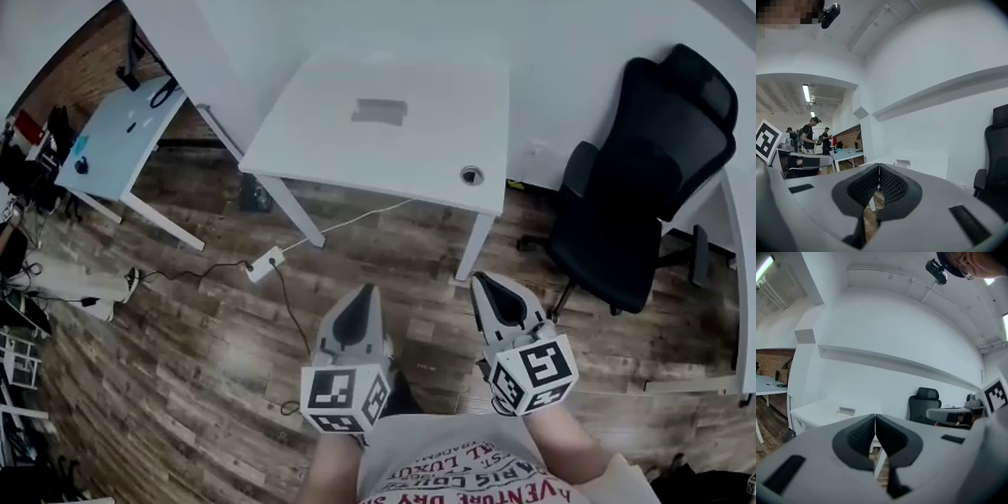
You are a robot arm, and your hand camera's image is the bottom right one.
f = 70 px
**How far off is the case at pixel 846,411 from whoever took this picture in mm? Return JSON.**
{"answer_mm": 620}

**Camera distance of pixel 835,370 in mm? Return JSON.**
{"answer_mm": 941}

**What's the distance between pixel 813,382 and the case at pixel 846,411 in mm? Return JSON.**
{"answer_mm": 741}

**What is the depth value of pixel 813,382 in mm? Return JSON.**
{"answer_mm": 835}

